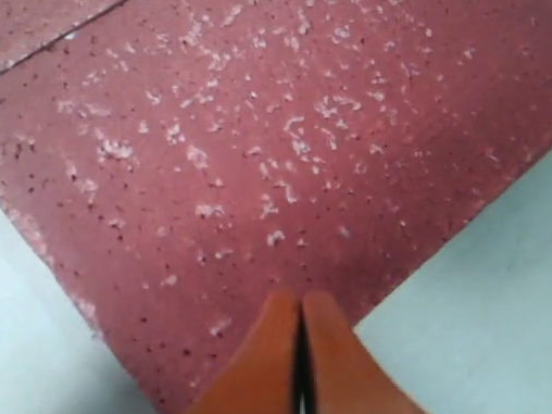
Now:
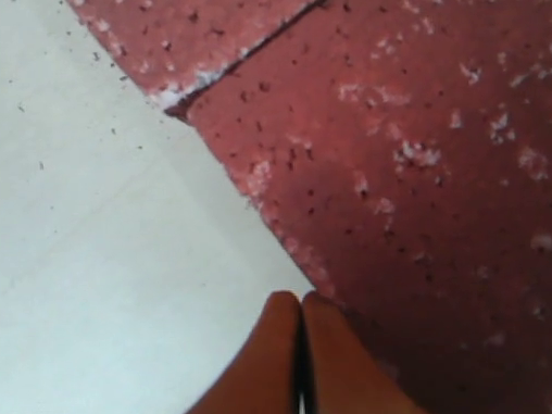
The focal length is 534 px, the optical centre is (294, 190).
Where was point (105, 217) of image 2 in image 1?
out of view
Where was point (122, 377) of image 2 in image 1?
out of view
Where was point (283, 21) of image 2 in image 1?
[42, 44]
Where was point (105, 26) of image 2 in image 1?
out of view
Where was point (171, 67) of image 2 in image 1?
out of view
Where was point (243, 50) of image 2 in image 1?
[11, 61]
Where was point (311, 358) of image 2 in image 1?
on the gripper
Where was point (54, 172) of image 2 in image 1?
out of view
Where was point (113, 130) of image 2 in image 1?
out of view
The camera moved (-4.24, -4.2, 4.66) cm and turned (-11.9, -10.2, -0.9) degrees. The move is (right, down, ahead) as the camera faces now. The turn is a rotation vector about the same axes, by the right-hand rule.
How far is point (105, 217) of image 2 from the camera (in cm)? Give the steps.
Match in image 1: out of view, so can't triangulate
Estimated depth: about 15.7 cm
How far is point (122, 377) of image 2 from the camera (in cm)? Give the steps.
Match in image 1: out of view, so can't triangulate
Estimated depth: about 15.8 cm
